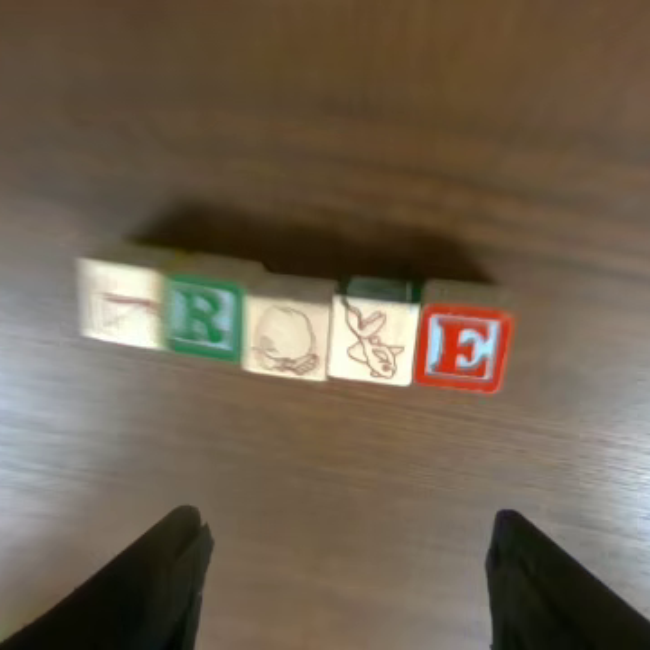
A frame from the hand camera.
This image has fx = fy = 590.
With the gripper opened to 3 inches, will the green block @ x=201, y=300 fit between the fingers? Yep
